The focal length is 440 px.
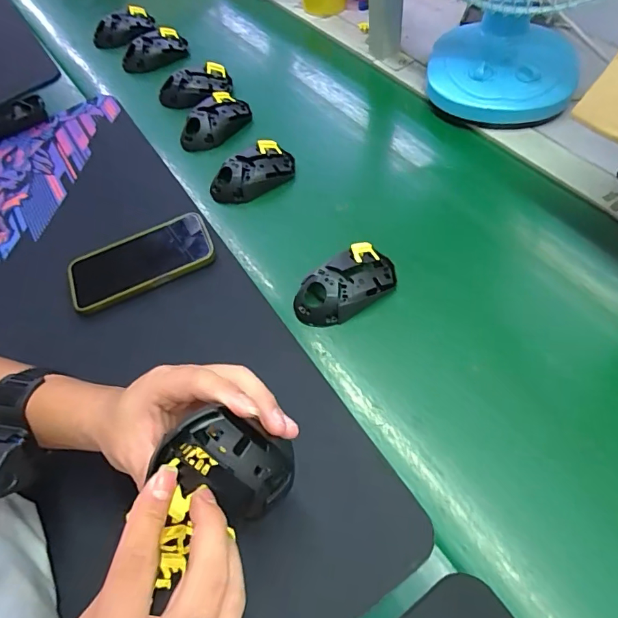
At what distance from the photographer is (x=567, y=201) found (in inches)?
20.70

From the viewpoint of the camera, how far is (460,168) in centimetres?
58.2

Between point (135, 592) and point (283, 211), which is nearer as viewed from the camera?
point (135, 592)

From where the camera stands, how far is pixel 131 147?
628 mm

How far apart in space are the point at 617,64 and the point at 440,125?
245 mm

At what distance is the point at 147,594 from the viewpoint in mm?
194

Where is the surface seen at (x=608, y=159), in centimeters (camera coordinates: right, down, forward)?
(37.5, -18.8, 54.2)

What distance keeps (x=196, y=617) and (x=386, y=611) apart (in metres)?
0.20

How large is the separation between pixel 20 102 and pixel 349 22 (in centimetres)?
55.3

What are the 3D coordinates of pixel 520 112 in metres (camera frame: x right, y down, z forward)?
(0.277, -0.258, 0.568)

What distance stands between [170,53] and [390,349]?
2.005 ft

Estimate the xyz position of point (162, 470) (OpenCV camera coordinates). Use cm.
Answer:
(-7.7, 8.5, 23.1)

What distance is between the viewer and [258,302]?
483 mm

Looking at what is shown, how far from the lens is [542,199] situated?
0.53 meters

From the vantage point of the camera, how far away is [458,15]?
2.440ft

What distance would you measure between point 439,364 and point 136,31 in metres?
0.77

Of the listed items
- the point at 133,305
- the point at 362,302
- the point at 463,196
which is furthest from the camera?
the point at 463,196

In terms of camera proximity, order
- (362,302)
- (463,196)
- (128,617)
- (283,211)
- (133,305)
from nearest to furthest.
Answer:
(128,617), (362,302), (133,305), (463,196), (283,211)

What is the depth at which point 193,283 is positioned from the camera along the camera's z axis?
19.85 inches

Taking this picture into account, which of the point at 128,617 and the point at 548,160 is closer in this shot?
the point at 128,617

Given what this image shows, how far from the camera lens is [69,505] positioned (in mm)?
401
